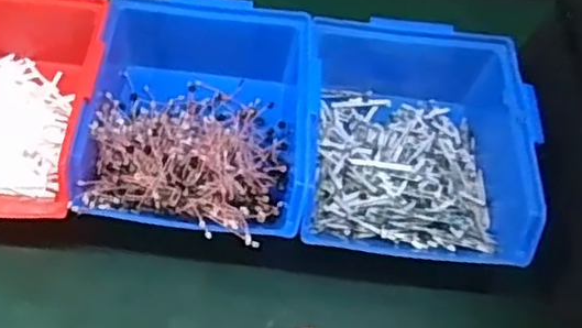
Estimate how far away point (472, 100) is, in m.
0.381
